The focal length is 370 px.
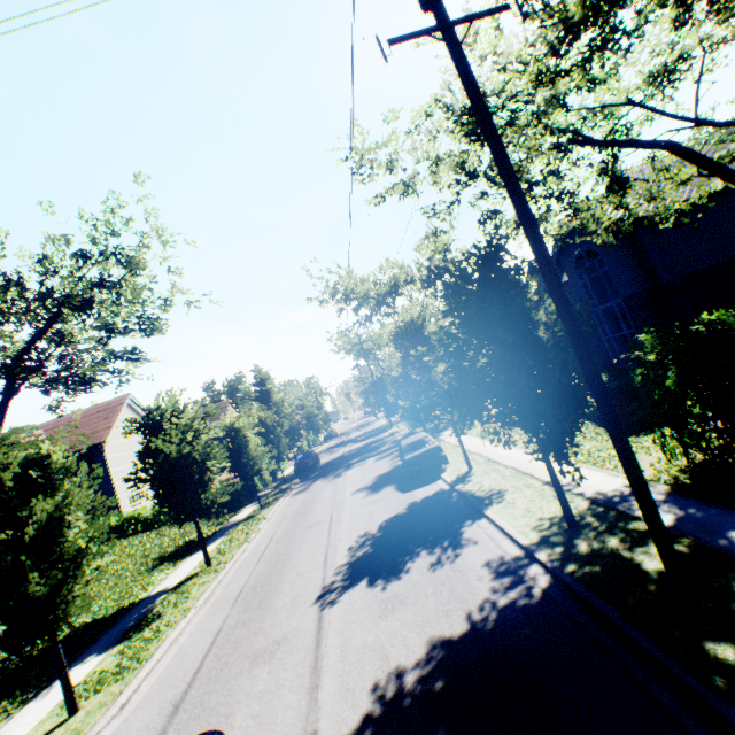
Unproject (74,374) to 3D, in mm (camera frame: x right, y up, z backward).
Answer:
(-12101, -308, -15156)

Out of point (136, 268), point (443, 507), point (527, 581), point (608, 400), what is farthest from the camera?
point (136, 268)

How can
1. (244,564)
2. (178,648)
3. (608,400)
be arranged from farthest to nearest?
(244,564), (178,648), (608,400)

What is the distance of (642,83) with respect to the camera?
10.5 meters

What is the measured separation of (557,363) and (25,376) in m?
17.6

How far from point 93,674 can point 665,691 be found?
1159 cm

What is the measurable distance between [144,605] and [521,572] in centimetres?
1280

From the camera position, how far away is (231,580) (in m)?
12.4

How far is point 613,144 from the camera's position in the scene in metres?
11.4

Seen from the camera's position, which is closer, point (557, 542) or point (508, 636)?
point (508, 636)

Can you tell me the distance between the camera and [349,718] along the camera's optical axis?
5113 millimetres

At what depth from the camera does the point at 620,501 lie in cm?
807

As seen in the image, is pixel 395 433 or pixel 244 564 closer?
pixel 244 564

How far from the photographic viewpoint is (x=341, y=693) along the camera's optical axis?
5625 mm

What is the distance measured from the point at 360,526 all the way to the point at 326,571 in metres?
2.88

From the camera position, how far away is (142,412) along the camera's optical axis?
37938 millimetres

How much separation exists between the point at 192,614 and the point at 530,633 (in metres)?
9.56

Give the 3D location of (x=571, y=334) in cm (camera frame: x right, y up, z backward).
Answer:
(296, 48, -534)

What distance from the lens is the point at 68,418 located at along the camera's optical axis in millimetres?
35156

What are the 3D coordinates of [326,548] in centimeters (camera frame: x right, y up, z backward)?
(-134, -593, -1205)

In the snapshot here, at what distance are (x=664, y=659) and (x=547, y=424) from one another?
3484 mm

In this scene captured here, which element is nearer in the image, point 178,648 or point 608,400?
point 608,400

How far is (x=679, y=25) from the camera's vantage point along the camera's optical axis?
812cm
